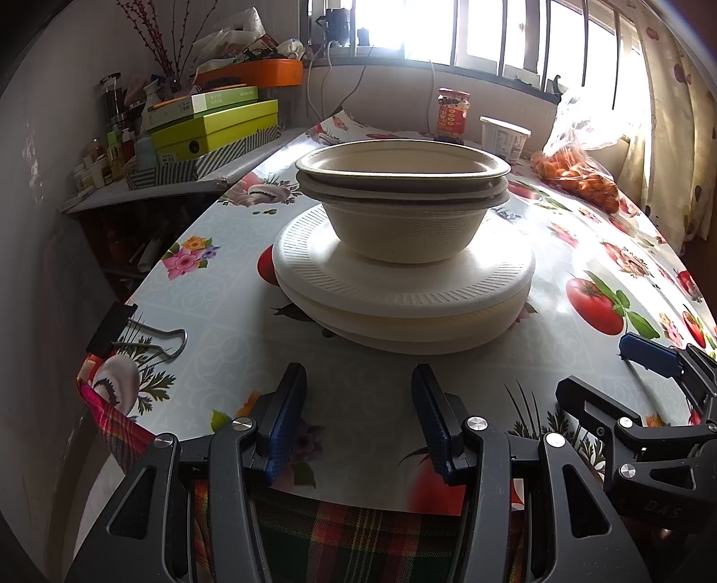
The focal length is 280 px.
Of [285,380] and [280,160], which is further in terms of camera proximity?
[280,160]

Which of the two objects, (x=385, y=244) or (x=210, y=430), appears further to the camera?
(x=385, y=244)

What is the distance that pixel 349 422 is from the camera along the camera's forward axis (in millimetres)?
114

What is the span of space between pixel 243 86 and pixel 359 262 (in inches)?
24.25

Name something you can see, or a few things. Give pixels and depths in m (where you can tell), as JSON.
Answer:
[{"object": "orange box", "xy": [263, 74], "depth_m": 0.465}, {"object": "black binder clip", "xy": [113, 330]}]

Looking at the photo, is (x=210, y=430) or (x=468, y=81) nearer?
(x=210, y=430)

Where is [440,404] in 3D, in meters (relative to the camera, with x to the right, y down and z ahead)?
(0.029, 0.035, 0.086)

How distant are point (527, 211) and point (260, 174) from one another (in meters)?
0.34

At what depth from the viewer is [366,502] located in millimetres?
86

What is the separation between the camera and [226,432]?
0.07 meters

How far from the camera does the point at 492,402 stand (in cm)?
11.8

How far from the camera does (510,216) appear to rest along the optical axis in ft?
0.88

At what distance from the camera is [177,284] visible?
0.593ft

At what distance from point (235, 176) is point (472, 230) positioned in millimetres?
394

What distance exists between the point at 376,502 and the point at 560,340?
0.490 ft

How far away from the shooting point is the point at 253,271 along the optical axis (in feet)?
0.62

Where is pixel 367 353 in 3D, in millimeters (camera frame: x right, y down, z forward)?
(6, 27, 142)

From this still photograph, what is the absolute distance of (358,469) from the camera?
9.8cm
